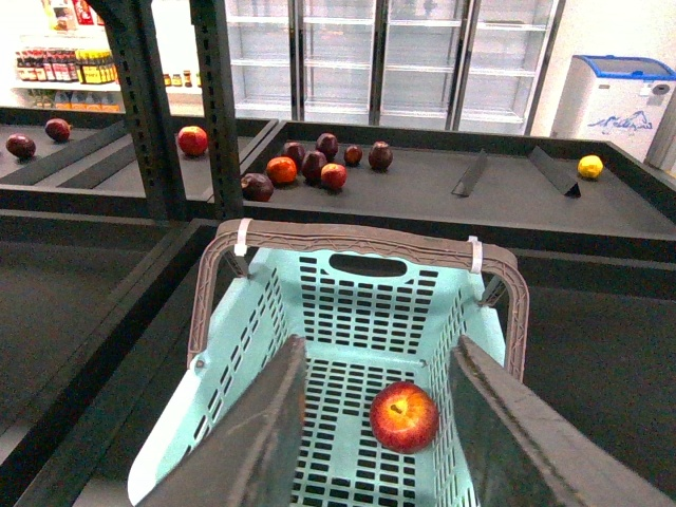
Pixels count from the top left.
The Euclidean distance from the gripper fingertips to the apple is 425 millimeters.
